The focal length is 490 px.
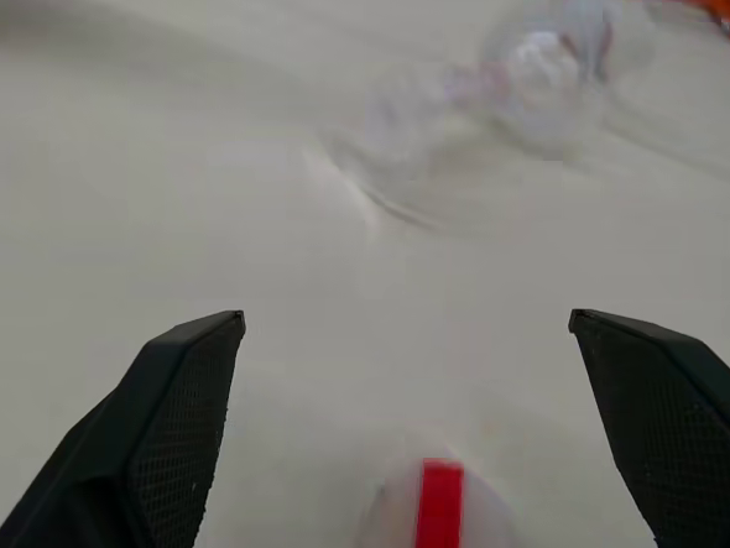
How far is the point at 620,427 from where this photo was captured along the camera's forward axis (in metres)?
0.084

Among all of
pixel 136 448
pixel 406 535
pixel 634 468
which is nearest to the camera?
pixel 136 448

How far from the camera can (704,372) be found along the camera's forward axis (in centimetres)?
6.9

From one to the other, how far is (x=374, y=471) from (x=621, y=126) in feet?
0.879

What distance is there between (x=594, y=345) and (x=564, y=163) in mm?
195

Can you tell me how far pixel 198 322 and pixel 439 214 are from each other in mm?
151

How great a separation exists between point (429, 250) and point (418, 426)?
8.4 cm

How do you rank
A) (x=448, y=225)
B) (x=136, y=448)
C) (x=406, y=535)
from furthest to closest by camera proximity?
(x=448, y=225) → (x=406, y=535) → (x=136, y=448)

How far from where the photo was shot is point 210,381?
0.082 meters

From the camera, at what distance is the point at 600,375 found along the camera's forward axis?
3.63 inches

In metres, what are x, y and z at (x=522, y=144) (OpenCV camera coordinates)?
(0.087, -0.071, 0.268)

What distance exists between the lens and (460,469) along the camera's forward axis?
138 mm

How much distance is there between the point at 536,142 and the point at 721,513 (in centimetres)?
23.9

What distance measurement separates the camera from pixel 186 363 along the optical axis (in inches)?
2.84

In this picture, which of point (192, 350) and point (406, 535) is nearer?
point (192, 350)

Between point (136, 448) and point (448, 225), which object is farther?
point (448, 225)

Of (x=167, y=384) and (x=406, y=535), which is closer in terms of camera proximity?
(x=167, y=384)

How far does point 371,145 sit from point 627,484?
197 mm

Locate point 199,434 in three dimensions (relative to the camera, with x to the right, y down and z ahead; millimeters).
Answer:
(-26, 25, 75)

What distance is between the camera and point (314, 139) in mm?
243

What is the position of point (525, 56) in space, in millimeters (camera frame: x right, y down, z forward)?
(81, -110, 247)

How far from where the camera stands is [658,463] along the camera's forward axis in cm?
7.4

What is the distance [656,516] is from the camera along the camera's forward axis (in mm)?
74
